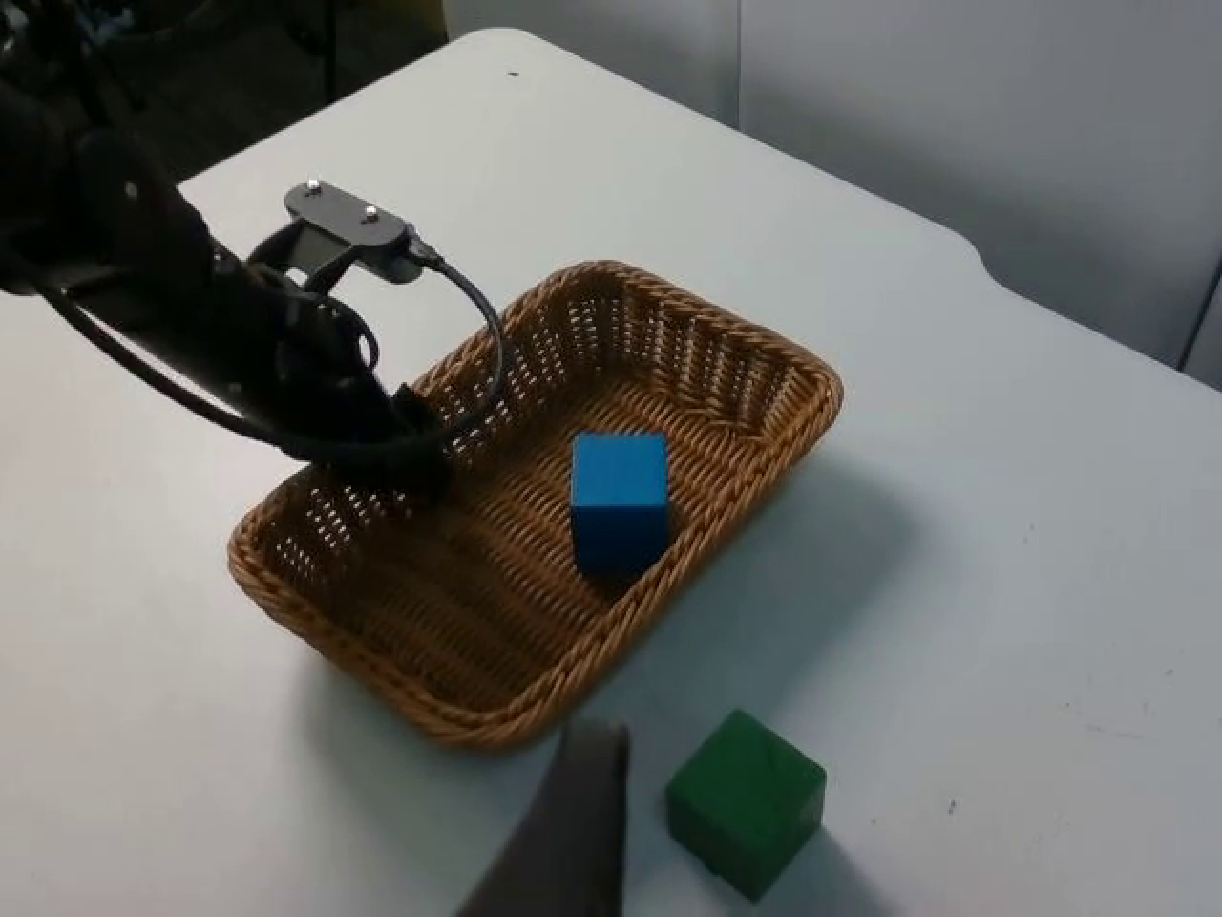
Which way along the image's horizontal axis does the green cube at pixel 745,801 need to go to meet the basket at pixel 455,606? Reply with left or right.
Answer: left
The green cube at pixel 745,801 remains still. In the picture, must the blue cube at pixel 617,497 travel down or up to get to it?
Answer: down
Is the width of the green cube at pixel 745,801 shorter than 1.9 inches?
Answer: Nope
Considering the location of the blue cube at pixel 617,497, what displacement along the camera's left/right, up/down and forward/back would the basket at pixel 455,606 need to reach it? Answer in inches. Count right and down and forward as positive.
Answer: (+3.4, -2.3, -1.2)
